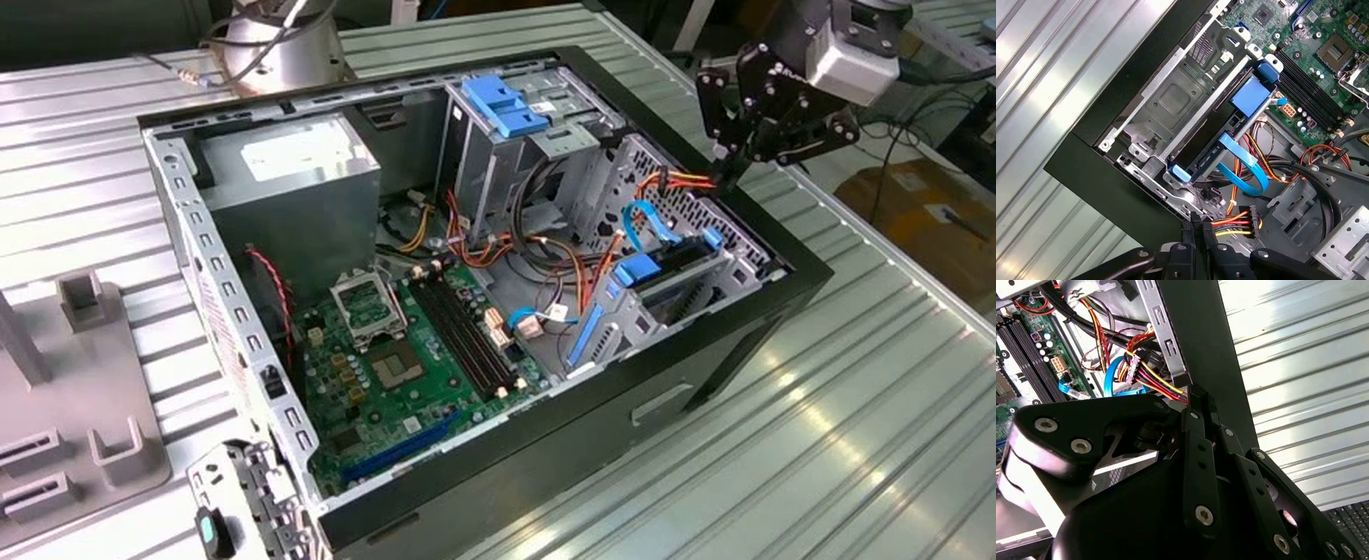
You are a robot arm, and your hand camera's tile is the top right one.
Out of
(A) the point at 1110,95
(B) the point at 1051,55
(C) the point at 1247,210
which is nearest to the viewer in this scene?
(A) the point at 1110,95

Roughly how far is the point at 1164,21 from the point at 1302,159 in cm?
26.6

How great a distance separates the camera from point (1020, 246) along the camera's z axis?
1.150 feet

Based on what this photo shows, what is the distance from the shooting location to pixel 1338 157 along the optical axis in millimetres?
293

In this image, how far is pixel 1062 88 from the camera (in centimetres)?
32.9

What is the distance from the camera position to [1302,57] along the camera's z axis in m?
0.319

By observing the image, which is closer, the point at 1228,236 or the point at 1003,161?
the point at 1228,236

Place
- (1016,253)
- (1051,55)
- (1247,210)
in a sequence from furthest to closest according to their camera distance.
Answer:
(1016,253)
(1051,55)
(1247,210)

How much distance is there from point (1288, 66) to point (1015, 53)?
0.380 m

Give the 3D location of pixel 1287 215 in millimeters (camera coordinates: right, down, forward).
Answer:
(137, 95, 298)

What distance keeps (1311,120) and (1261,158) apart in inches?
4.23

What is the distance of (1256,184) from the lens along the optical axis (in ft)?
1.152

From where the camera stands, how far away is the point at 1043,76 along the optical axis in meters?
0.326

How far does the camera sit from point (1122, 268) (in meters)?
0.089

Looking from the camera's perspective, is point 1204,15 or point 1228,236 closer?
point 1204,15

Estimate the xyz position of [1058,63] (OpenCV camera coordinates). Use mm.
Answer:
(-175, -113, 324)

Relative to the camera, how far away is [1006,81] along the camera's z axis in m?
0.324

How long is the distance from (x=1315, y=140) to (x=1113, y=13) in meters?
0.340

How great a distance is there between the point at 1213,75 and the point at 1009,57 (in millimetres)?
286

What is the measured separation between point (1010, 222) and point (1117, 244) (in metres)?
0.166

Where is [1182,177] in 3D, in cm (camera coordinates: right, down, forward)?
(0.0, 2.7, 18.1)

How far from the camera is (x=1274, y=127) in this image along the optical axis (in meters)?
0.337
